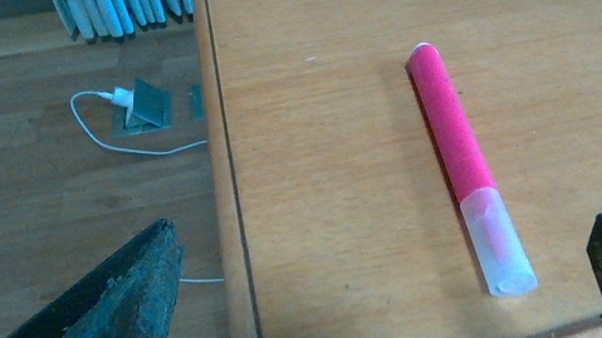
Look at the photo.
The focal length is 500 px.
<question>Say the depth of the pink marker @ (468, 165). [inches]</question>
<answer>7.8</answer>
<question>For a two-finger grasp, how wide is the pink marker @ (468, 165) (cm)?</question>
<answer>1.6</answer>
